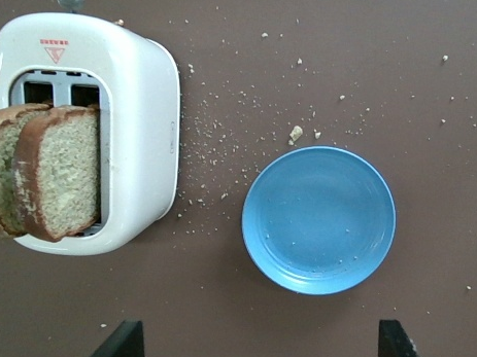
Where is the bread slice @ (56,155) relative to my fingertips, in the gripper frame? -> left: 16.9 cm; up: 6.7 cm; forward: 14.9 cm
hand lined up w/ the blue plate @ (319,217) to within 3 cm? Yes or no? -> no
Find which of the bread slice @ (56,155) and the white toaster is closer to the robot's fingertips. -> the bread slice
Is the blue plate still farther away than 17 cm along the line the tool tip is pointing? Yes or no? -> yes
